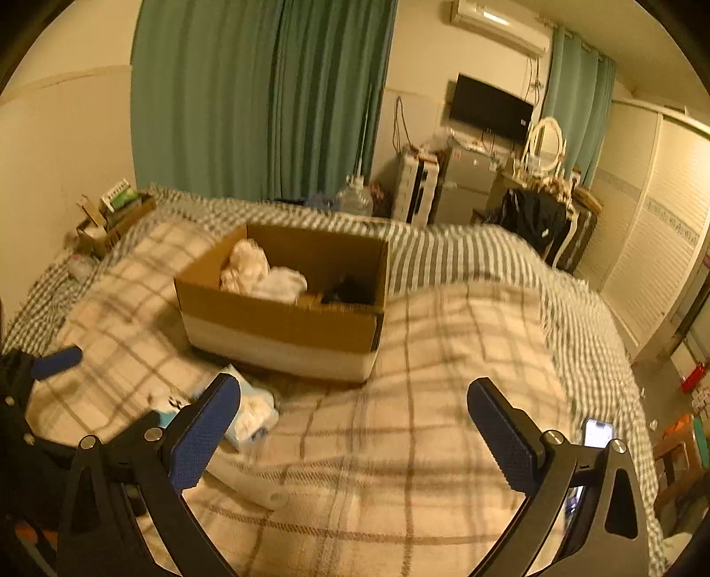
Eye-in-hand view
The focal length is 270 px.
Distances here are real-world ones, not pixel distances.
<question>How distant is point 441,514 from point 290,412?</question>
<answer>6.8 inches</answer>
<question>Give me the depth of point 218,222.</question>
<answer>18.1 inches</answer>
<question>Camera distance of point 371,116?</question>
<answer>74.5 inches</answer>
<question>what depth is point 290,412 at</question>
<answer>9.8 inches</answer>
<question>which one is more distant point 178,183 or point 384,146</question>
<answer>point 384,146</answer>
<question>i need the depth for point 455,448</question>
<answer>6.8 inches</answer>
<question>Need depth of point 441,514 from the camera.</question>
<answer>5.0 inches</answer>
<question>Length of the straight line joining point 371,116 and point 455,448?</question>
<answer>92.4 inches</answer>
